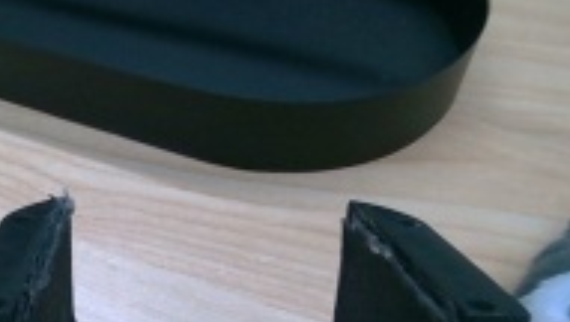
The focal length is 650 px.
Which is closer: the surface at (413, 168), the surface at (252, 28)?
surface at (413, 168)

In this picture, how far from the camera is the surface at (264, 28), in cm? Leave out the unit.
28.3

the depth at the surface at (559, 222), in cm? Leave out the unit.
22.1

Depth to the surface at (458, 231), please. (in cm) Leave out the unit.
21.3

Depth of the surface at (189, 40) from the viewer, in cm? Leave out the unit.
27.2

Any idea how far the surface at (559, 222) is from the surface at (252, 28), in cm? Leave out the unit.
13.8

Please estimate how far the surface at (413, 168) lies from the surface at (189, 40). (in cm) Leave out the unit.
10.6

